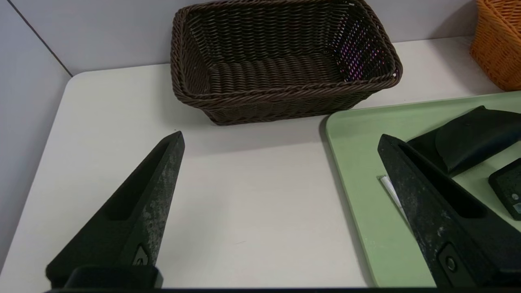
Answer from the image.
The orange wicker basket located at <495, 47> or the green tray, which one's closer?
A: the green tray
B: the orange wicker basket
A: the green tray

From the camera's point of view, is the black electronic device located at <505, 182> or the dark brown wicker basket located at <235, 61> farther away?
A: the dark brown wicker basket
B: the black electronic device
A: the dark brown wicker basket

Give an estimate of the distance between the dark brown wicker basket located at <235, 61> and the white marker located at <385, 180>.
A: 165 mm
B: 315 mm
B: 315 mm

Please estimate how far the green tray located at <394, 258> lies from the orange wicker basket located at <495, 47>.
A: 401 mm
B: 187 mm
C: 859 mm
A: 401 mm

